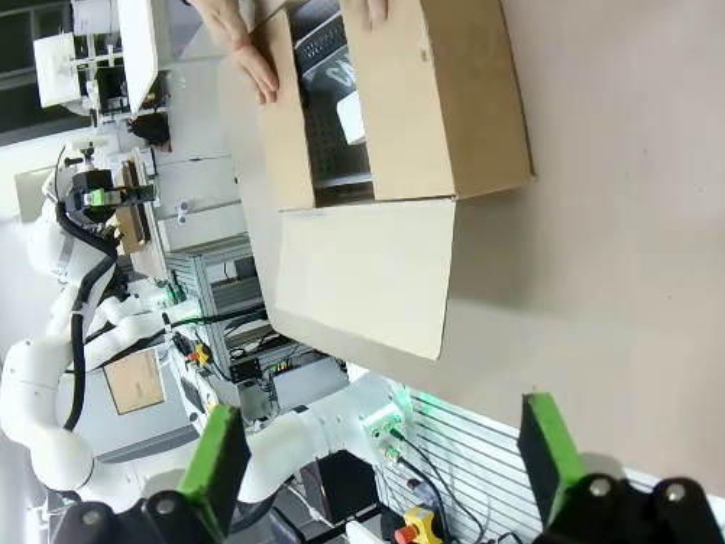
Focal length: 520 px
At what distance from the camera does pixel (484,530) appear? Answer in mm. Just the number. 876
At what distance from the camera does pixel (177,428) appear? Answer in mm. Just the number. 5208
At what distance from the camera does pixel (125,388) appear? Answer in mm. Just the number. 3243
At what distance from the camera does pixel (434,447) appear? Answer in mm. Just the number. 958
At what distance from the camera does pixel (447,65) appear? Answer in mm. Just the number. 383
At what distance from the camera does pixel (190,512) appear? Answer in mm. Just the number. 95
